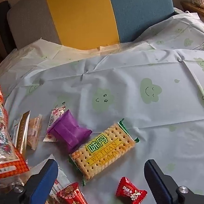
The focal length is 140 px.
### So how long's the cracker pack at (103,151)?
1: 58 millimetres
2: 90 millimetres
2: 90 millimetres

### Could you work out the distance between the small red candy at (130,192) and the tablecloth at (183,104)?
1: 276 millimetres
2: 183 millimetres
2: 183 millimetres

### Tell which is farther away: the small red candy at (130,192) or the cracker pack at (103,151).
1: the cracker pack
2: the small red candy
1: the cracker pack

